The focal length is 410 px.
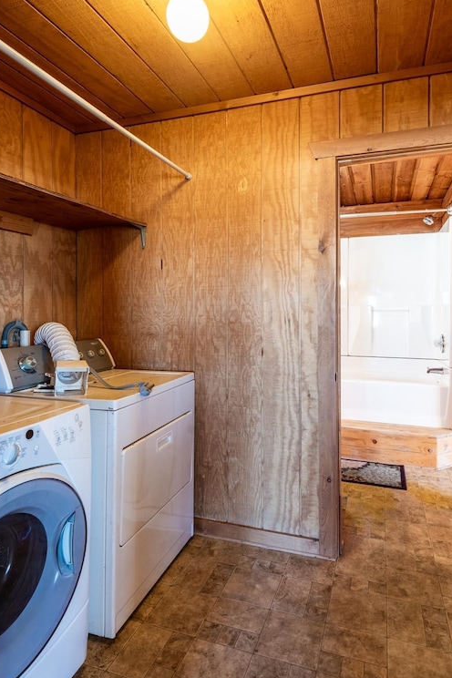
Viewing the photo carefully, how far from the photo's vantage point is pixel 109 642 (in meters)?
1.59

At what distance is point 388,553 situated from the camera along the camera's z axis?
82.7 inches

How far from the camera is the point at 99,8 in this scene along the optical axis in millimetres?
1429

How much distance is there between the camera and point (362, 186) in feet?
11.8

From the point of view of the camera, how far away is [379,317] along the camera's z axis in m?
4.48

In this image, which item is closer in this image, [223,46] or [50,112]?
[223,46]

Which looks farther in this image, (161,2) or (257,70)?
(257,70)

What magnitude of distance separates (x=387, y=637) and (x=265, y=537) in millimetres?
713

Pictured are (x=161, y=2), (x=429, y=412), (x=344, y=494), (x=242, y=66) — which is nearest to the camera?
(x=161, y=2)

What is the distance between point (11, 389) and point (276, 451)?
1.27 meters

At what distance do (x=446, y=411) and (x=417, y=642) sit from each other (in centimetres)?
219

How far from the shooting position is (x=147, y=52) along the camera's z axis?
5.53 ft

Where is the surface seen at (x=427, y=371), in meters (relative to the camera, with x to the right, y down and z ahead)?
(1.92, 0.29, 3.83)

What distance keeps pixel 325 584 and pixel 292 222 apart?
1.69 metres

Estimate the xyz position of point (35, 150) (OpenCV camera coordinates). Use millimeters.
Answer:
(-1041, -1033, 2164)

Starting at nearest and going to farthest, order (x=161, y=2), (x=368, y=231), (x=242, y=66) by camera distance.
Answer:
(x=161, y=2), (x=242, y=66), (x=368, y=231)

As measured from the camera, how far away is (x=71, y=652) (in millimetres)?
1385

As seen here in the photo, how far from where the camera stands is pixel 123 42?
63.8 inches

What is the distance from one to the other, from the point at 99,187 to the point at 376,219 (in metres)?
3.06

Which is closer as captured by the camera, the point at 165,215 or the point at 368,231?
the point at 165,215

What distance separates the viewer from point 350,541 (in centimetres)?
221

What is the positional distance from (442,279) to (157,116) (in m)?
3.27

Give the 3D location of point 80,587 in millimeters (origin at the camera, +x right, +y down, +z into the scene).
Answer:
(-467, 795, 1397)
